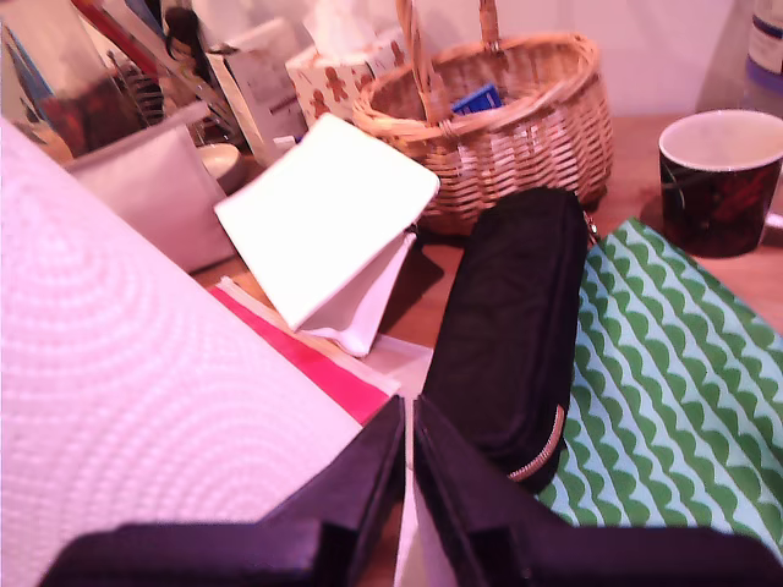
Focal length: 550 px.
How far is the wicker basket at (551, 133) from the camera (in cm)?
44.8
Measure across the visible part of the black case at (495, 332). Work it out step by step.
Actual span ≈ 8.2 cm
Edges: (442, 324), (574, 344)
Span in the image = √((574 - 442)² + (344 - 324)²) = 134 px
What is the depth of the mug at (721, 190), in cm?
39.9
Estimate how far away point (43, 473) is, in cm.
11.8
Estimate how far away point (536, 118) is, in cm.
40.4
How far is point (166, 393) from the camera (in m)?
0.135
